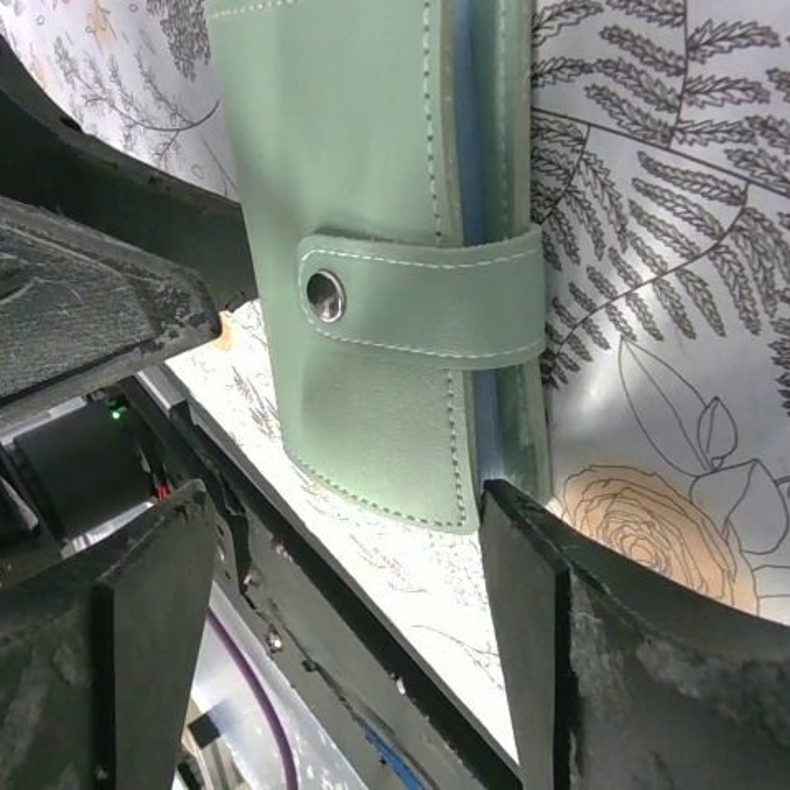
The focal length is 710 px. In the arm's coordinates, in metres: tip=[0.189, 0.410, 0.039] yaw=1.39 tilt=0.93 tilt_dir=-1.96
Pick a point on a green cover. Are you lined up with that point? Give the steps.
Green cover: pixel (331, 66)
Spot straight below the gripper: (354, 486)
Error right in the picture ≈ -0.018 m
Error up in the picture ≈ 0.078 m
Picture right, in the arm's axes = (cos(yaw), sin(yaw)) = (cos(1.39), sin(1.39)) = (0.180, 0.984)
Picture up, in the arm's axes = (-sin(yaw), cos(yaw)) = (-0.984, 0.180)
Move = error right * picture right + error up * picture up = -0.018 * (0.180, 0.984) + 0.078 * (-0.984, 0.180) = (-0.080, -0.004) m
New position = tip + move = (0.189, 0.410) + (-0.080, -0.004) = (0.109, 0.406) m
Distance to move = sqrt((-0.080)^2 + (-0.004)^2) = 0.080 m
Lined up (within 0.02 m)? 0.080 >= 0.02, so no
